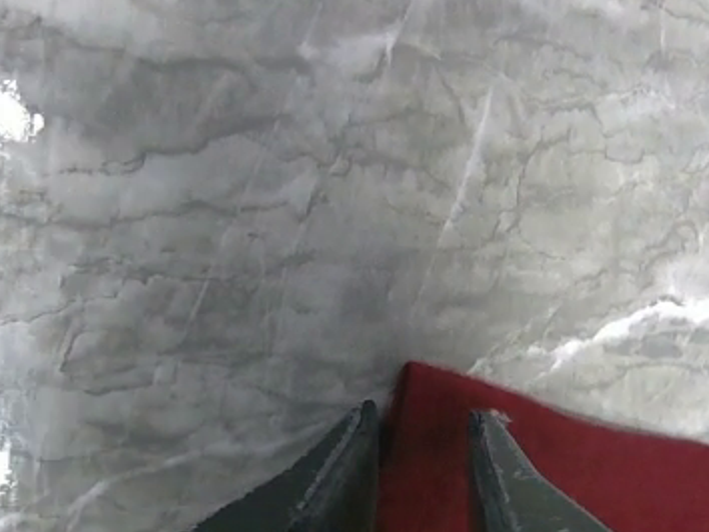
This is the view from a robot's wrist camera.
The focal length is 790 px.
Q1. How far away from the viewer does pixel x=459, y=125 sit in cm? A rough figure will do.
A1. 15

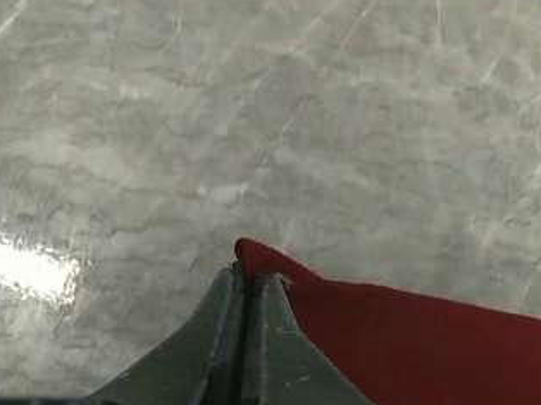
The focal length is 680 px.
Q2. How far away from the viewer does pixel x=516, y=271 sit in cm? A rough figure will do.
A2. 26

